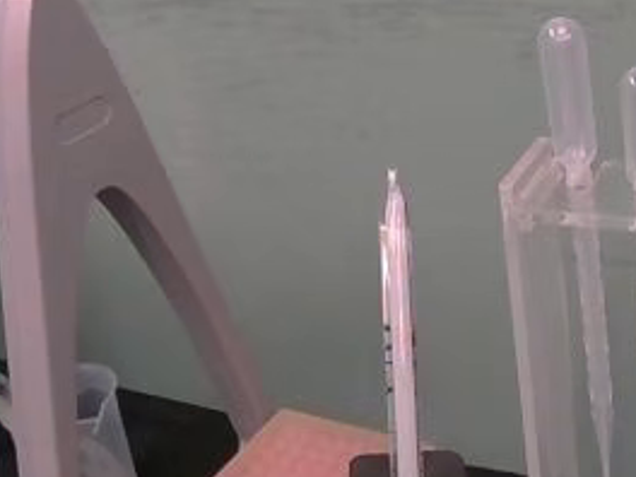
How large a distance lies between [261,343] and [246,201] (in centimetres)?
14.8

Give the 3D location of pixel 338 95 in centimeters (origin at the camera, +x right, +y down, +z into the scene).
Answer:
(1.6, -11.2, 73.0)

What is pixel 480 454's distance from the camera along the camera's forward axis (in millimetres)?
816

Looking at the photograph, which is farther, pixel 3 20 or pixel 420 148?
pixel 420 148

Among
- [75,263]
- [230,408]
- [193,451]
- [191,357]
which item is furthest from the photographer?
[191,357]

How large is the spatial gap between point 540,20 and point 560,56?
0.34 metres

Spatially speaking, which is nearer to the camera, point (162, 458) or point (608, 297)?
point (162, 458)

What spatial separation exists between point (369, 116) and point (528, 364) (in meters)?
0.41

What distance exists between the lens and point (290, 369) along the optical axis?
0.90 metres

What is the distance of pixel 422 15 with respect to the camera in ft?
2.17

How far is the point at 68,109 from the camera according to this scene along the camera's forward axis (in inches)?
13.27

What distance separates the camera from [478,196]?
2.311ft

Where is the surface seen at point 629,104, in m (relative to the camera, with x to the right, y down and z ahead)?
(0.100, -0.043, 0.297)

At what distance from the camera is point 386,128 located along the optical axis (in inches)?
28.35

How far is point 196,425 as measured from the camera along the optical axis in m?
0.55

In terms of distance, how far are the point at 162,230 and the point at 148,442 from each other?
0.20m

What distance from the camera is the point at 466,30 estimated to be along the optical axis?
64.8 centimetres

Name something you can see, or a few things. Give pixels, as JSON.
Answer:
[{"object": "rod", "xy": [398, 345]}]
